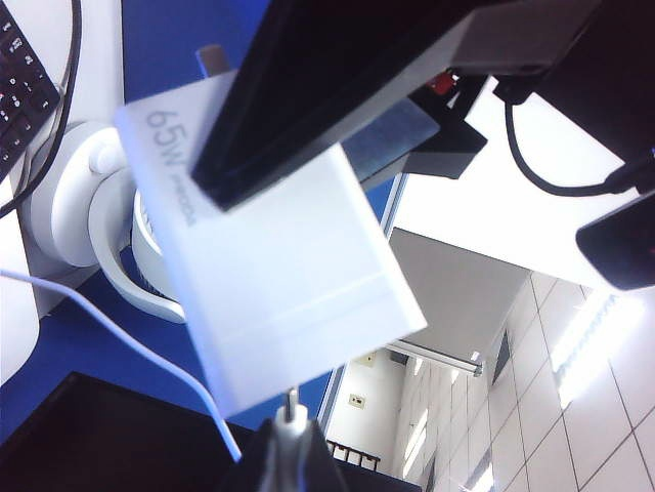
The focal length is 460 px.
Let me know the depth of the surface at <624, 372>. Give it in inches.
129.2in
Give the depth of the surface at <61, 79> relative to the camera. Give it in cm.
54.7cm
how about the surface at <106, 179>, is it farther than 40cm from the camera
yes
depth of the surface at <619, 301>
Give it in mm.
3636mm
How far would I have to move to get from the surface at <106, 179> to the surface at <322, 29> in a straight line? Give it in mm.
642mm
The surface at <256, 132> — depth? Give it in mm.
93mm
